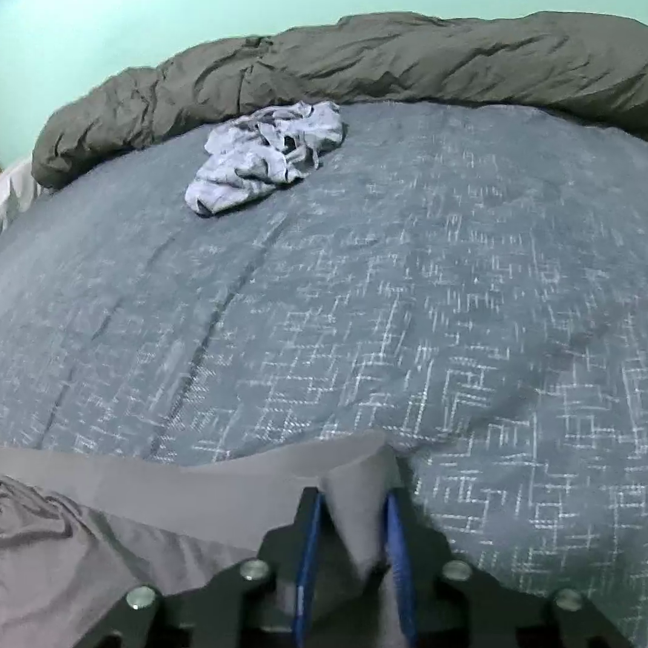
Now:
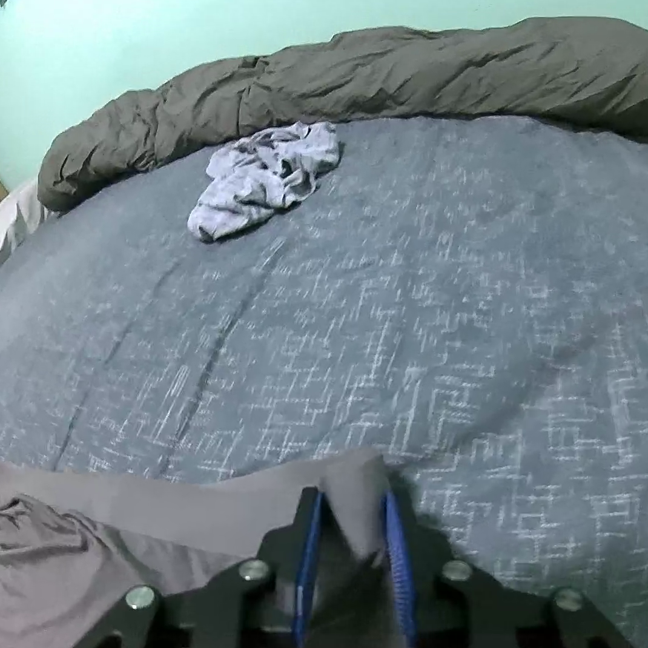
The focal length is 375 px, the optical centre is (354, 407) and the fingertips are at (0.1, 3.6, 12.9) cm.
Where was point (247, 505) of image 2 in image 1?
[244, 492]
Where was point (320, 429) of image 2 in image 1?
[325, 408]
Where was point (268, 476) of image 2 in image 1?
[268, 461]
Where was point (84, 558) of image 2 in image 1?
[68, 544]
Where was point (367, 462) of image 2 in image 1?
[371, 457]
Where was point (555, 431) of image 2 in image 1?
[571, 418]
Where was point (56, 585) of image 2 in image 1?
[39, 574]
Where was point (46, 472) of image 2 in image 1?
[29, 451]
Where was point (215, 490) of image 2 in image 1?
[210, 474]
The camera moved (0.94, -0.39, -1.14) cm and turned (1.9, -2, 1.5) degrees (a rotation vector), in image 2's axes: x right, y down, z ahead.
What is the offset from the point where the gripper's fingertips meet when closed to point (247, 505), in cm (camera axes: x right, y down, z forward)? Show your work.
In image 1: (244, 492)
Lens distortion: too large to triangulate
Estimated depth ≈ 15.2 cm
Right of the camera ≈ -4.6 cm
Down from the camera ≈ 4.2 cm
Offset = (right, down, depth) − fingertips = (-4.6, 4.2, 15.2) − (0.1, 3.6, 12.9) = (-4.7, 0.6, 2.3) cm
Between the fingers? no
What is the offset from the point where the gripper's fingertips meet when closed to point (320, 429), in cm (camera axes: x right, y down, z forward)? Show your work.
In image 1: (325, 408)
Lens distortion: small
Without the rotation = (325, 408) rotated by (-1.9, 2, -1.5) degrees = (338, 421)
Disparity in x = 338 − 320 = 18 px
Pixels from centre = 338 − 354 = -16 px
Depth = (focal length × move right − pixels from centre × move ahead) ÷ disparity = (375 × 0.94 − (-16) × (-1.14)) ÷ 18 = (352.5 − 18.24) ÷ 18 = 334.26 ÷ 18 = 18.6 cm
Right of the camera = (x − centre x) × depth ÷ focal length = (320 − 354) × 18.6 ÷ 375 = -1.7 cm
Down from the camera = (y − centre y) × depth ÷ focal length = (429 − 407) × 18.6 ÷ 375 = 1.1 cm
Offset = (right, down, depth) − fingertips = (-1.7, 1.1, 18.6) − (0.1, 3.6, 12.9) = (-1.8, -2.5, 5.7) cm
Between the fingers? no
